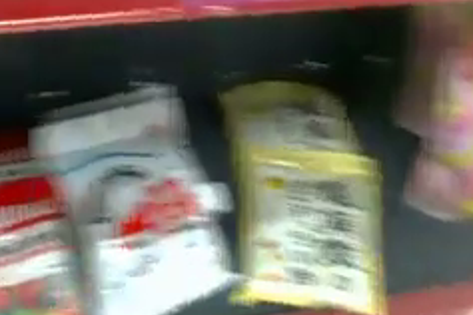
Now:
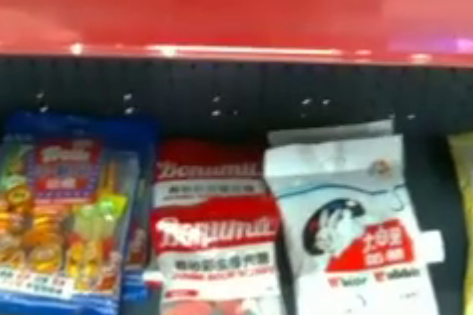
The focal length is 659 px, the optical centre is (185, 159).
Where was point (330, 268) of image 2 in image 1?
[117, 234]
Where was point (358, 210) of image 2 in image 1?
[137, 174]
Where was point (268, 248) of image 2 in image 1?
[53, 225]
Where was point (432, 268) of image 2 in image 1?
[220, 219]
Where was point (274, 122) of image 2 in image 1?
[47, 98]
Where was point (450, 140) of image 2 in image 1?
[219, 96]
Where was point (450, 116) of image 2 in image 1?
[212, 70]
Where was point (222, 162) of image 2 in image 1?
[3, 147]
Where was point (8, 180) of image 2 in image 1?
out of view
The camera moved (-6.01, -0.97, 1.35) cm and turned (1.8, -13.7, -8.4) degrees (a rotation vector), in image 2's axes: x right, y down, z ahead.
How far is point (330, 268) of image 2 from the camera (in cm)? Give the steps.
Same point in image 1: (117, 234)
Lens distortion: small
Corrected for the turn = (117, 234) rotated by (-1.8, 13.7, 8.4) degrees = (263, 256)
Shift in x = 263 − 330 = -67 px
Pixels from centre = 263 − 185 = 78 px
Depth = (focal length × move right − pixels from centre × move ahead) / shift = (659 × (-6.01) − 78 × 1.35) / (-67) = (-3960.59 − 105.3) / (-67) = -4065.89 / (-67) = 60.7 cm
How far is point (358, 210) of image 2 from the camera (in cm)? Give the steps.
Same point in image 1: (137, 174)
Lens distortion: small
Corrected for the turn = (137, 174) rotated by (-1.8, 13.7, 8.4) degrees = (292, 199)
Shift in x = 292 − 358 = -66 px
Pixels from centre = 292 − 185 = 107 px
Depth = (focal length × move right − pixels from centre × move ahead) / shift = (659 × (-6.01) − 107 × 1.35) / (-66) = (-3960.59 − 144.45) / (-66) = -4105.04 / (-66) = 62.2 cm
